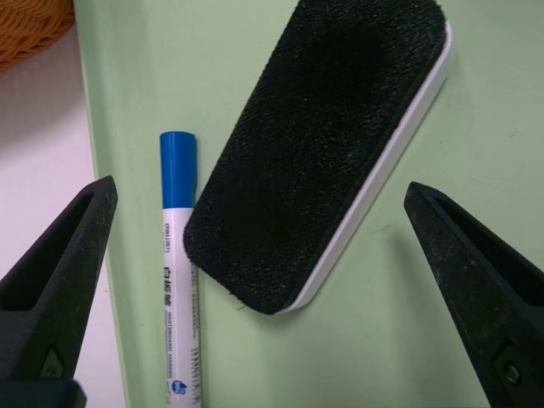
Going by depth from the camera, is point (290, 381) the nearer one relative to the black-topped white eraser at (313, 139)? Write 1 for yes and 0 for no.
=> 0
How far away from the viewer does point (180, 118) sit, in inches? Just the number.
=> 8.0
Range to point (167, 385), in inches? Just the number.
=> 7.0
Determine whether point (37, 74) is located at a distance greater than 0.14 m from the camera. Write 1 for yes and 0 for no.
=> 1
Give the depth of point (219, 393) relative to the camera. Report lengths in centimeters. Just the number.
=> 18.5
